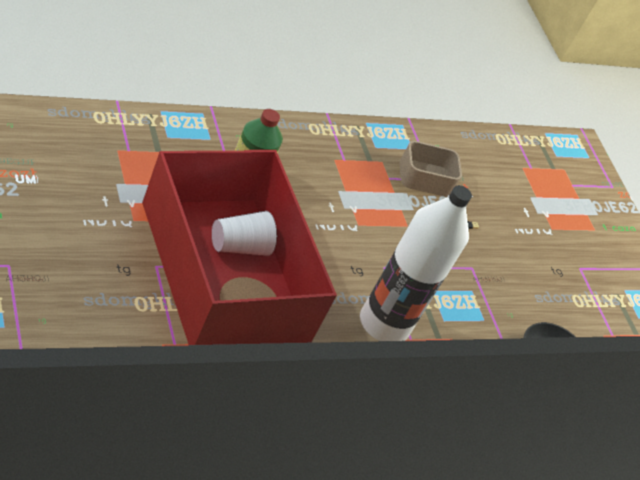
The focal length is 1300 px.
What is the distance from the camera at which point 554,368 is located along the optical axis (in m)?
1.37

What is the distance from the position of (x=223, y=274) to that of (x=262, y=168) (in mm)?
196

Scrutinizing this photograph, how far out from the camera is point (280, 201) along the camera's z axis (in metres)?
2.08

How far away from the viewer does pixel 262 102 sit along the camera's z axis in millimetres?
3309

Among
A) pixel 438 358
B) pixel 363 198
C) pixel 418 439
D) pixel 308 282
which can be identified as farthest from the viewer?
pixel 363 198

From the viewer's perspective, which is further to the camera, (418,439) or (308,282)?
(308,282)

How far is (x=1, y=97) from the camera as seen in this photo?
7.037 feet

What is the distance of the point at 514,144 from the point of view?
2524mm

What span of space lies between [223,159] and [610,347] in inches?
34.21

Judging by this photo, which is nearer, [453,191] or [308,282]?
[453,191]

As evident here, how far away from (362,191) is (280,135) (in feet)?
0.72

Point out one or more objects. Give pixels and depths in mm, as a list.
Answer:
- bottle (417,267): 1942 mm
- cup (245,234): 2037 mm

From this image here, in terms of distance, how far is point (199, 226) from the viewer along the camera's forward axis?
2096mm

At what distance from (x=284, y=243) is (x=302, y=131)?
332 mm

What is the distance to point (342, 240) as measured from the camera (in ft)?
7.18

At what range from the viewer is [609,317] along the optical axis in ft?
7.49

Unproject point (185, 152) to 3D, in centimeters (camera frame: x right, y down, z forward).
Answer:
(-21.0, -13.7, 202.7)

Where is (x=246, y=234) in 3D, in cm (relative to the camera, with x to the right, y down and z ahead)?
(-11.6, -0.9, 203.7)
